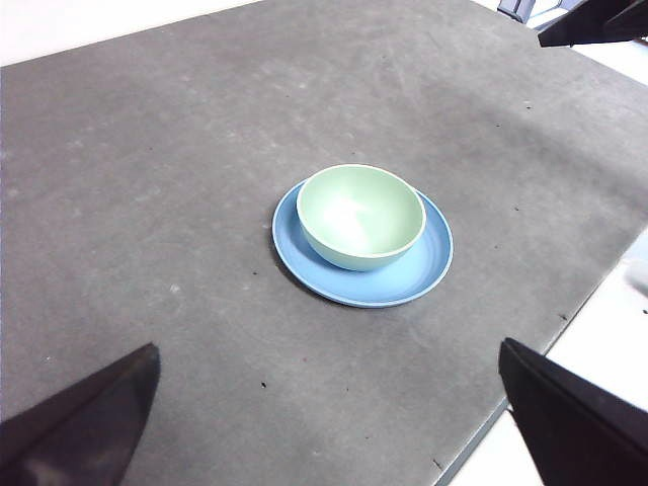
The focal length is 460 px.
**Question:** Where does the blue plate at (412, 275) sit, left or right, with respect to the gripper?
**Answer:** right

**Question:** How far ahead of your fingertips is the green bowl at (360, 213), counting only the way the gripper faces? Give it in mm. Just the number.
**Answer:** 424

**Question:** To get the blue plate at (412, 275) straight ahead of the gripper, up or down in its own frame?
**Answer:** down

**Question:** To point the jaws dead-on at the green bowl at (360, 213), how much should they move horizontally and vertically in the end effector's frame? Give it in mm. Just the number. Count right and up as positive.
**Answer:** [34, -87]

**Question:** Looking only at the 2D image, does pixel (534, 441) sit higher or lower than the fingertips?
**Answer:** lower

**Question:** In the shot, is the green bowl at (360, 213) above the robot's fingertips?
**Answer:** yes

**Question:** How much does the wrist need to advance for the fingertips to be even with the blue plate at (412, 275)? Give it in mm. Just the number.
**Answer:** 346

